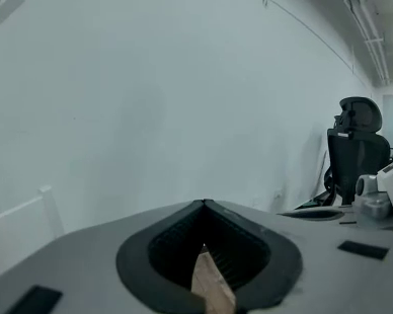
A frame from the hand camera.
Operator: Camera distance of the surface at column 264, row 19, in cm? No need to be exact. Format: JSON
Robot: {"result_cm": 81}
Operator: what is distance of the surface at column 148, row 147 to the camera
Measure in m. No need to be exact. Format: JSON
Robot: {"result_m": 0.75}
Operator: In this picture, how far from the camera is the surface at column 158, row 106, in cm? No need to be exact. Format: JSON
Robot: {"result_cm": 72}
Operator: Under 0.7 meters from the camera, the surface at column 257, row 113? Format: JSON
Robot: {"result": false}
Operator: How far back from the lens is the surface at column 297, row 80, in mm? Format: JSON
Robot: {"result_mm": 1068}
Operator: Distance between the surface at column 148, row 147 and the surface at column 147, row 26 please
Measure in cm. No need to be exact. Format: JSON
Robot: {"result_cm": 63}
